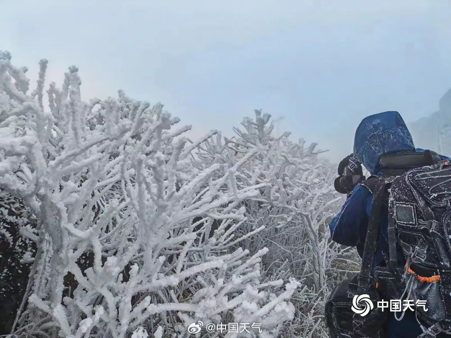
1. Hey, how wide's the jacket hood @ <380, 139>? Tell me briefly.
About 0.27 meters.
2. Give me the range from the camera to the backpack shoulder strap @ <372, 235>. Answer in a sentence.
It's about 1.36 meters away.
3. Guess how far the jacket hood @ <380, 139> is from the lens. Tell me briefly.
1.51 meters, roughly.
